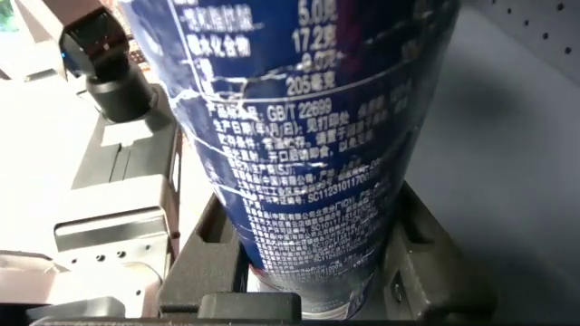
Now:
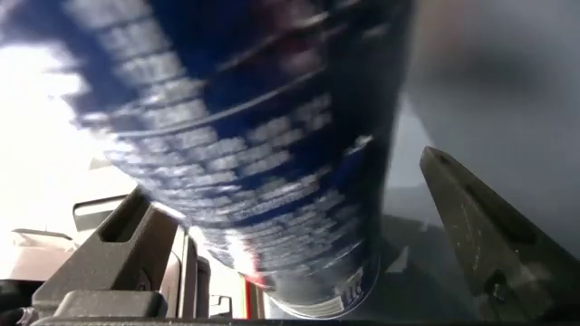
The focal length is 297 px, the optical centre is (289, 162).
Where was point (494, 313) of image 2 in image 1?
on the gripper
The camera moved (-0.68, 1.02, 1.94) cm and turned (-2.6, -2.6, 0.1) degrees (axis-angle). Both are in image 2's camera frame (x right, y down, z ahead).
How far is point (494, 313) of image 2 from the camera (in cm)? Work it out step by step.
Same point in image 1: it moves with the camera, so can't triangulate
Estimated depth ≈ 7.8 cm
